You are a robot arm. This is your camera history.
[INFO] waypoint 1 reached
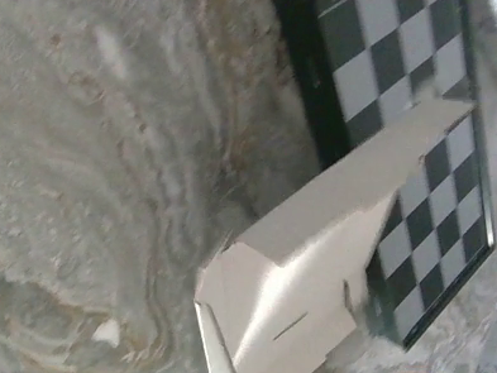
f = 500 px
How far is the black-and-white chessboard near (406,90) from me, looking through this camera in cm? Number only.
42.2

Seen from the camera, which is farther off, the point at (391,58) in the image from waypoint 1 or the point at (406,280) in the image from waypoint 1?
point at (406,280) in the image from waypoint 1

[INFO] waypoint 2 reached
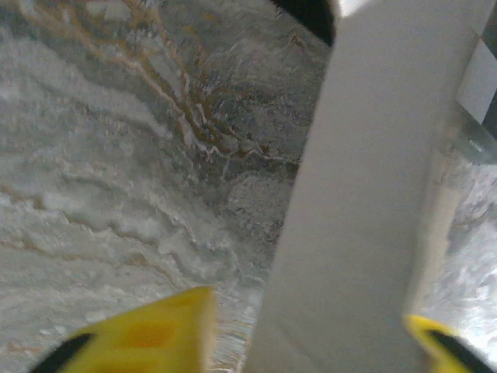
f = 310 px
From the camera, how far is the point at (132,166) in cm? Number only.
14.4

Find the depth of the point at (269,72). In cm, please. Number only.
16.7

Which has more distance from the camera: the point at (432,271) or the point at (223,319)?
point at (432,271)

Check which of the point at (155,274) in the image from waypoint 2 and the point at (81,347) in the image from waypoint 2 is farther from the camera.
point at (155,274) in the image from waypoint 2

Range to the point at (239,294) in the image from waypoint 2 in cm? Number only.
19.1

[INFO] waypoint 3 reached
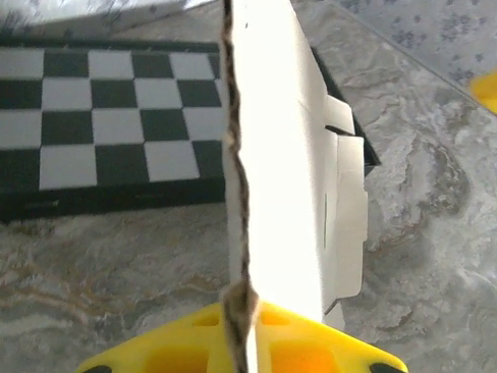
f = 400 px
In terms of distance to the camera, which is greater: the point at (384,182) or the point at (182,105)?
point at (384,182)

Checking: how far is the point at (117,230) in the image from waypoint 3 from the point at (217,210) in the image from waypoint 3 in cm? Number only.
8.8

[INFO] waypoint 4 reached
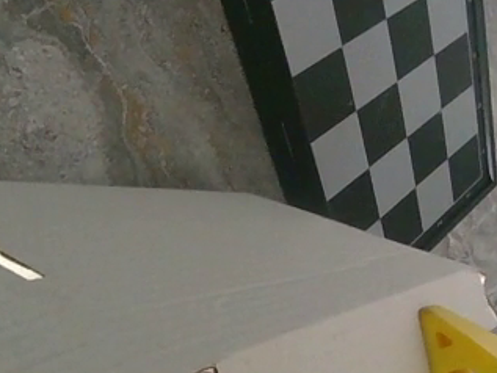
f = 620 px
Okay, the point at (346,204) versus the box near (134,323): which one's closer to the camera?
box near (134,323)

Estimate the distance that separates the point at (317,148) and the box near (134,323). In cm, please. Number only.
22.7

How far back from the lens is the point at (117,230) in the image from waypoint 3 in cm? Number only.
32.1

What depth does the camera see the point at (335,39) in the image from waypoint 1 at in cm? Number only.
35.8

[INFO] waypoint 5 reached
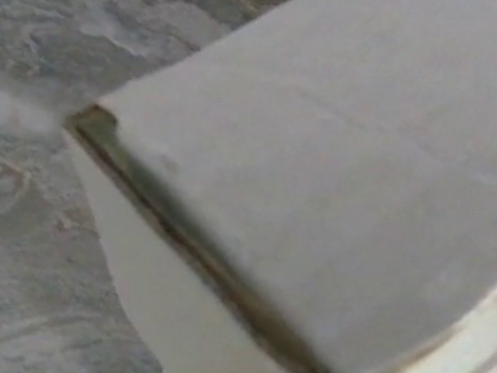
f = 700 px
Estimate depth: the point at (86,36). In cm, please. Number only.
21.4

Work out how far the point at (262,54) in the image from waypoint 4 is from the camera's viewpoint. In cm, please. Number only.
33.6

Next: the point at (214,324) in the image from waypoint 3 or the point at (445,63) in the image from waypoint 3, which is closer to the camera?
point at (214,324) in the image from waypoint 3

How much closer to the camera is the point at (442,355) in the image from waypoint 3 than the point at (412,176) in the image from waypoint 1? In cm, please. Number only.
11.8

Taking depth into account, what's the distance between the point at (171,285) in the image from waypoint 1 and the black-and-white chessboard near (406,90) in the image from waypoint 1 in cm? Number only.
24.8

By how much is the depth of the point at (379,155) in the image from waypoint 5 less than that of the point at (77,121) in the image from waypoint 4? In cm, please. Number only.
24.2

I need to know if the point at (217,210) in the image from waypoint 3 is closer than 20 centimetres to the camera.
No

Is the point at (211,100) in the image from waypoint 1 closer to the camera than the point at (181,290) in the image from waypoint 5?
No

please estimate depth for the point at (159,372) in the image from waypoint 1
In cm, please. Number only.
35.5

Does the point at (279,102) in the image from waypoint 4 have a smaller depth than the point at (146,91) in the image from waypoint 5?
No

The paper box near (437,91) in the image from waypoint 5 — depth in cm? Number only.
6.6

